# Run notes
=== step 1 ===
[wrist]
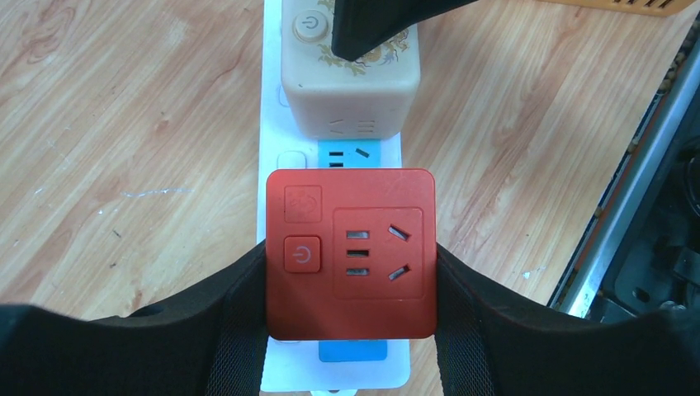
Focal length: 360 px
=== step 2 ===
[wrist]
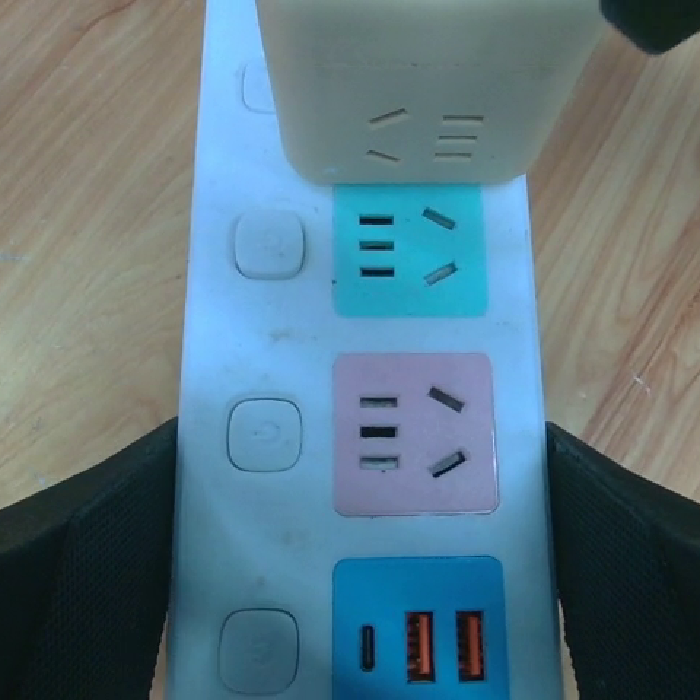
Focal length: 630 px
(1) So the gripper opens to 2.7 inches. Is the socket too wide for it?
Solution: no
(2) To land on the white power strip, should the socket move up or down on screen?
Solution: down
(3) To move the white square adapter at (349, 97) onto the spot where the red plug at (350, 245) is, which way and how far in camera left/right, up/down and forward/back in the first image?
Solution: right 0.1 inches; down 2.2 inches; back 0.8 inches
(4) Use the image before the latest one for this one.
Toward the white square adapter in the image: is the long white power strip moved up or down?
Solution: up
